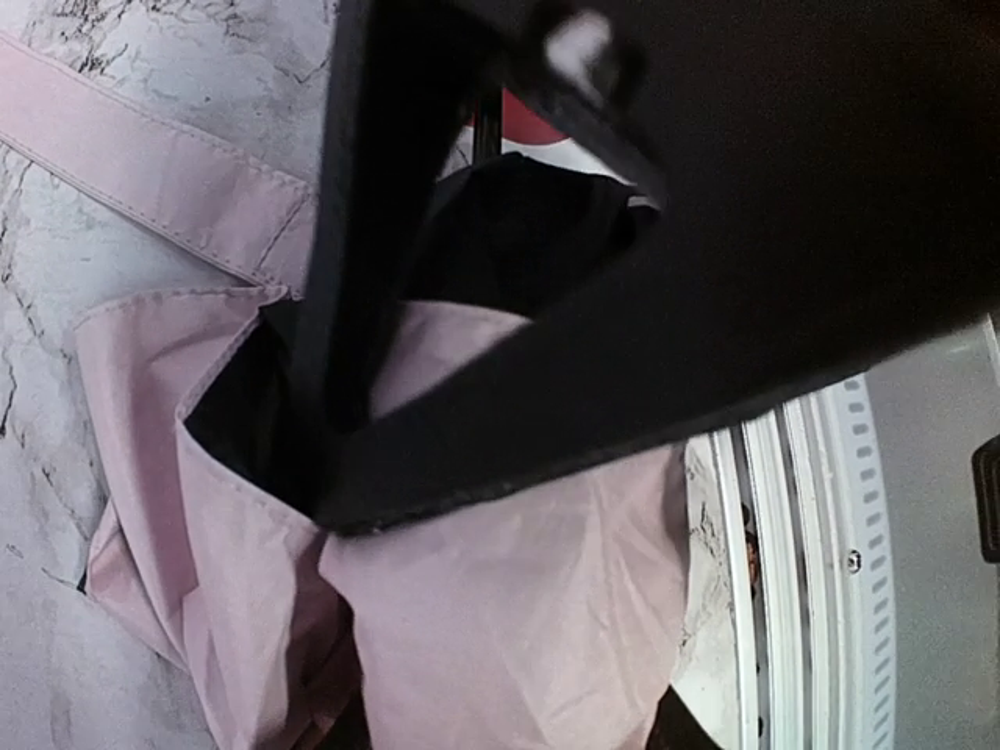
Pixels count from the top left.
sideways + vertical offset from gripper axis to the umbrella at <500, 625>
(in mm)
2 left and 41 up
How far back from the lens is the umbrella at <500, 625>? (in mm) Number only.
53
